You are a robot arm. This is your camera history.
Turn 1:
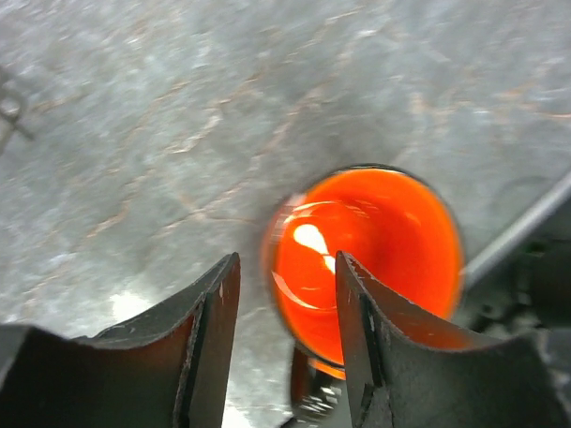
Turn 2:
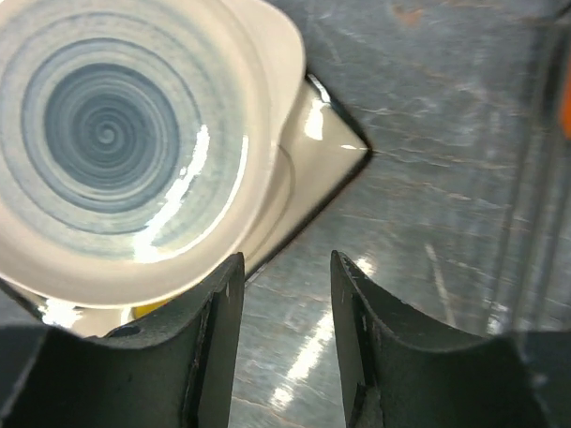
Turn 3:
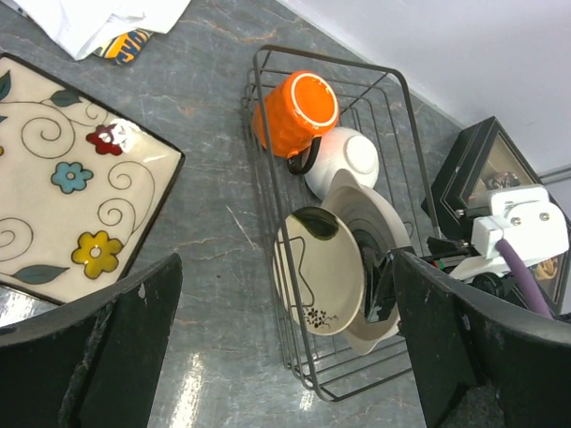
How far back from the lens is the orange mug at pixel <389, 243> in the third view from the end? The depth of the orange mug at pixel <389, 243> in the third view from the end is 18.8 cm.
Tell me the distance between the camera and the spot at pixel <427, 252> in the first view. The camera sees the spot at pixel <427, 252> in the first view at a depth of 17.1 cm.
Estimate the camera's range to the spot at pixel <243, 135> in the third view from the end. The spot at pixel <243, 135> in the third view from the end has a depth from the camera of 23.5 cm.
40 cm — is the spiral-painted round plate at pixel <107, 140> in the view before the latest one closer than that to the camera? Yes
